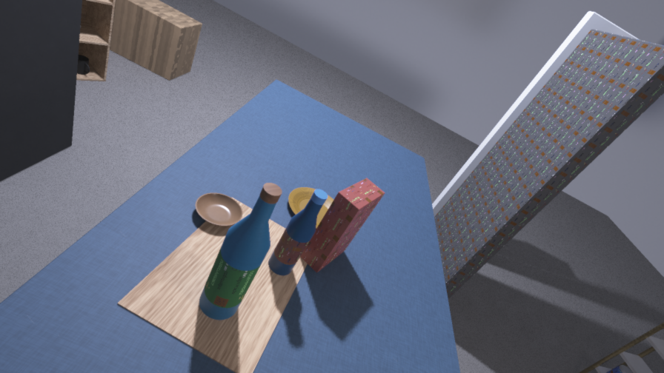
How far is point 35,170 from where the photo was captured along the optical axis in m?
1.49

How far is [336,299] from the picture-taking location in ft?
2.73

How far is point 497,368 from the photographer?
181.9cm

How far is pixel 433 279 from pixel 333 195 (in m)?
0.41

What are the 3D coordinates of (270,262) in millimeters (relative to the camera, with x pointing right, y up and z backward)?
(-143, -175, -811)

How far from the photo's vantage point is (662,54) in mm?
1153

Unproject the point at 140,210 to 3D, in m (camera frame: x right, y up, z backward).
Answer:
(-0.423, -0.053, -0.776)

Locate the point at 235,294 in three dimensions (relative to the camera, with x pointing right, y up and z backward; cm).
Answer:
(-17.2, -19.3, -62.3)

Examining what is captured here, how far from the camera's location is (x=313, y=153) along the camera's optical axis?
4.387 feet

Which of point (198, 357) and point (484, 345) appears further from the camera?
point (484, 345)

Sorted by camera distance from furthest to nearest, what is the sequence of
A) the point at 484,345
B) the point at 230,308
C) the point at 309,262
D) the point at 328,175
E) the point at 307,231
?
1. the point at 484,345
2. the point at 328,175
3. the point at 309,262
4. the point at 307,231
5. the point at 230,308

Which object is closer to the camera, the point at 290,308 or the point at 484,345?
the point at 290,308

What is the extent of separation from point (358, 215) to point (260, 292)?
269 millimetres

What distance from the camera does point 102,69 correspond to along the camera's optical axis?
2182 millimetres

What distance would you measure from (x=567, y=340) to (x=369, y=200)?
7.605ft

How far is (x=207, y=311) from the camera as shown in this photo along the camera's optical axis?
650 millimetres

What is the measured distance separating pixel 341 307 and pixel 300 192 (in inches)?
15.28

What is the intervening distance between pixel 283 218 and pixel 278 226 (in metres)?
0.04

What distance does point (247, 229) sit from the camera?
557 millimetres

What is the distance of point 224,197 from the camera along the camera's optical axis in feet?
2.95

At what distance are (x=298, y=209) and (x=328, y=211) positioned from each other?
23.5 cm

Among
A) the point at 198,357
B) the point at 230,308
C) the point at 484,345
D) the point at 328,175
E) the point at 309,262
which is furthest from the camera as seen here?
the point at 484,345
